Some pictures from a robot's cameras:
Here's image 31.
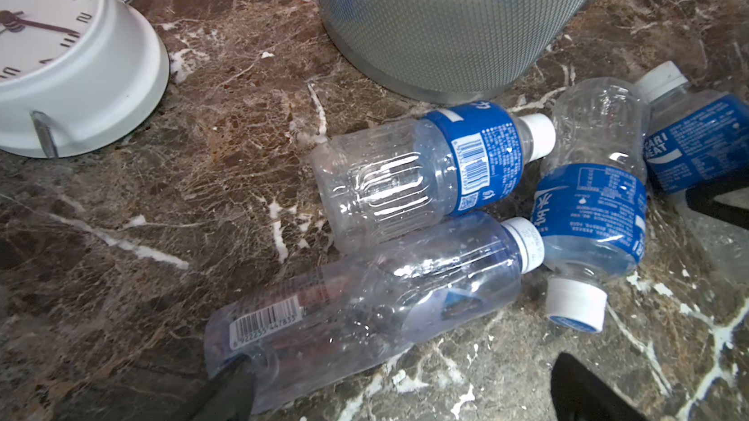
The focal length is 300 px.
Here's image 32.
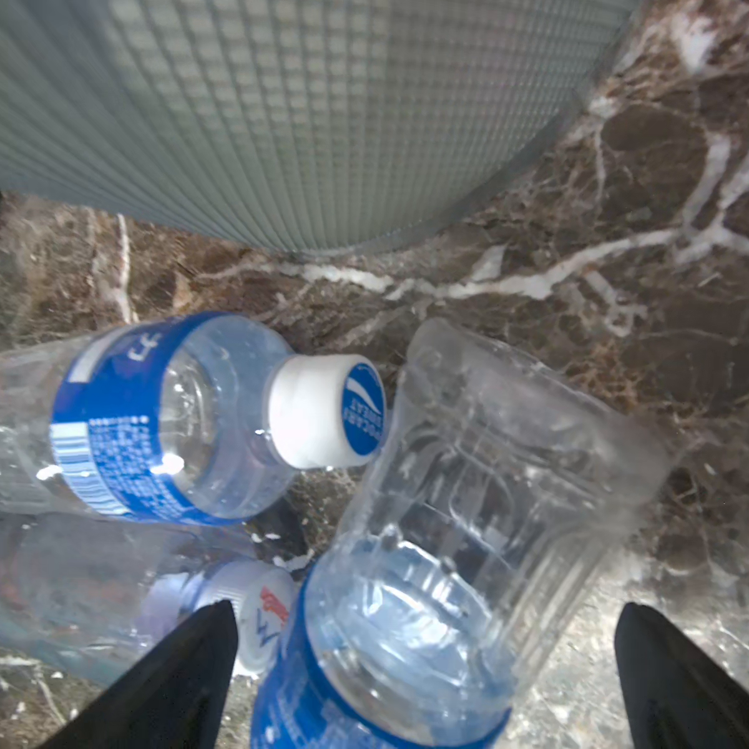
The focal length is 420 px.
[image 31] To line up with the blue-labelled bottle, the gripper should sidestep right.
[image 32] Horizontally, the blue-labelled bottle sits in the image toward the left.
